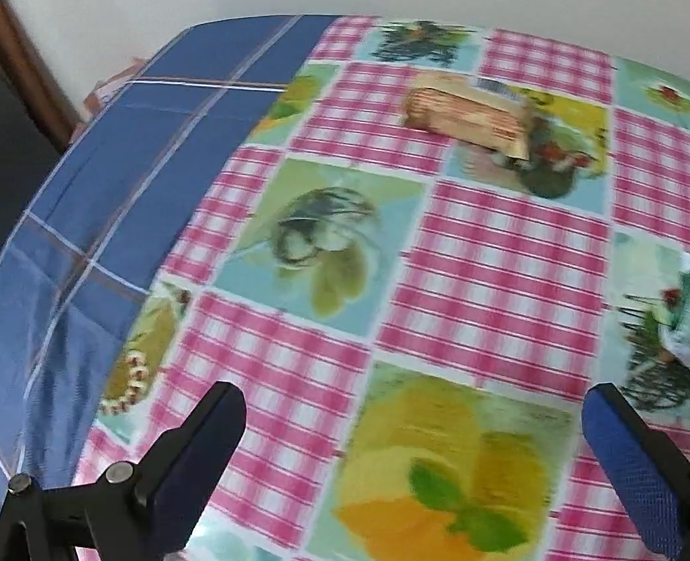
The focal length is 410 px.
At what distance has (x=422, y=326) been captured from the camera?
0.22 meters

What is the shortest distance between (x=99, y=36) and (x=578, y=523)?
3.443ft

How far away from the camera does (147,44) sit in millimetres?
614

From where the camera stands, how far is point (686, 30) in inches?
8.92

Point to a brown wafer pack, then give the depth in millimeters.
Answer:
[466, 118], 245 millimeters

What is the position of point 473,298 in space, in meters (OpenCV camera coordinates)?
(0.073, 0.010, 0.224)

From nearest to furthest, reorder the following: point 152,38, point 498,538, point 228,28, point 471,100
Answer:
point 498,538
point 471,100
point 228,28
point 152,38

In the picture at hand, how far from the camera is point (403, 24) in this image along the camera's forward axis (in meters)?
0.36

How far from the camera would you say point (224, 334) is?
24.8 cm

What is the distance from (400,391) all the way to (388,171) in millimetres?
150

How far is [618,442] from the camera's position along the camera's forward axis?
0.249ft

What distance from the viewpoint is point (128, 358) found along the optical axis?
0.26 m

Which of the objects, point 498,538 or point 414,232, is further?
point 414,232

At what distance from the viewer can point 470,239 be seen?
0.24m

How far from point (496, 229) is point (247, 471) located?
0.679 ft

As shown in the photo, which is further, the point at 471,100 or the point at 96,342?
the point at 96,342

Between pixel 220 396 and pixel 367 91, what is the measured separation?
29.8 centimetres

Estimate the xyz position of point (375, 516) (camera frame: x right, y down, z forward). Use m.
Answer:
(0.011, 0.119, 0.181)
